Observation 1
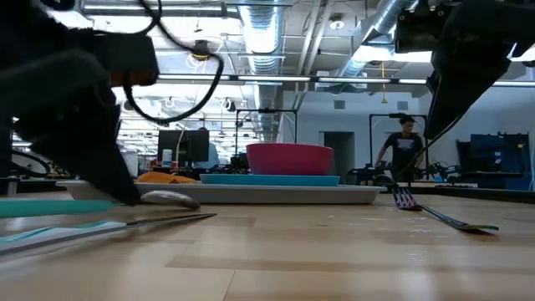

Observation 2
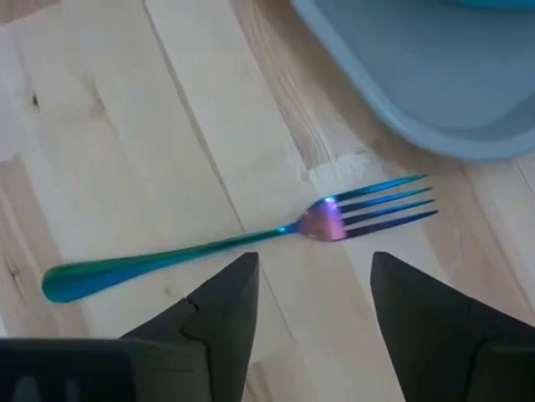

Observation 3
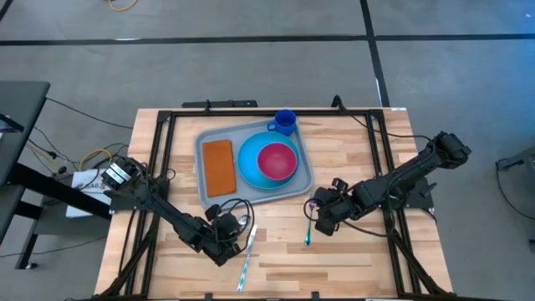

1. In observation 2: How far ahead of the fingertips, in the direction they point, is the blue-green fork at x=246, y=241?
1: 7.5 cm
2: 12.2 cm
1
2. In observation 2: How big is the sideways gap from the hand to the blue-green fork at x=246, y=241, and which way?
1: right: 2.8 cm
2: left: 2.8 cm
2
